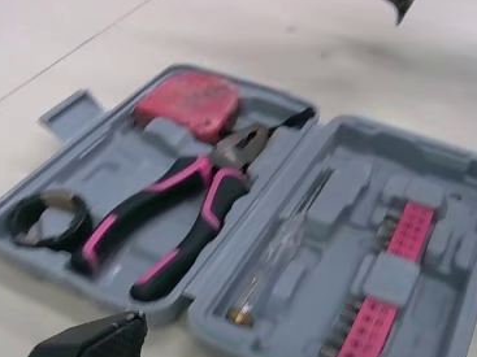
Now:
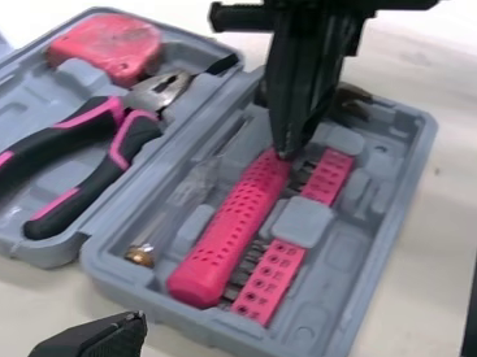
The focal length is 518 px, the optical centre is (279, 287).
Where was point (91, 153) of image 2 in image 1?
[184, 212]
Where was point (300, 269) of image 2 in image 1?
[392, 327]
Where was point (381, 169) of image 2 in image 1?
[460, 219]
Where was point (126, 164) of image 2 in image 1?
[219, 223]
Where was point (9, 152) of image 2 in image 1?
[113, 215]
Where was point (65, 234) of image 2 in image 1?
[171, 296]
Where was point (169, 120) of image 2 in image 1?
[254, 176]
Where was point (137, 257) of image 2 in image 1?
[238, 318]
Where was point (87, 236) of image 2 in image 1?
[192, 298]
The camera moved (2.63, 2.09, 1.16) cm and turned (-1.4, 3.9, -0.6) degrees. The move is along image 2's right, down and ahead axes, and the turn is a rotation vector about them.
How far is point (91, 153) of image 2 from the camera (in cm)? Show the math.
Same point in image 1: (184, 212)
Lens distortion: small
Corrected for the turn = (184, 212) rotated by (1.4, -3.9, 0.6) degrees = (147, 197)
Disparity in x = 147 - 91 = 56 px
Pixels from centre = 147 - 279 = -132 px
Depth = (focal length * move right - pixels from centre * move ahead) / disparity = (518 * 2.63 - (-132) * 1.16) / 56 = (1362.34 - (-153.12)) / 56 = 1515.46 / 56 = 27.1 cm
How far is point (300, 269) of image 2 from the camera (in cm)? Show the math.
Same point in image 1: (392, 327)
Lens distortion: small
Corrected for the turn = (392, 327) rotated by (1.4, -3.9, 0.6) degrees = (355, 315)
Disparity in x = 355 - 300 = 55 px
Pixels from centre = 355 - 279 = 76 px
Depth = (focal length * move right - pixels from centre * move ahead) / disparity = (518 * 2.63 - 76 * 1.16) / 55 = (1362.34 - 88.16) / 55 = 1274.18 / 55 = 23.2 cm
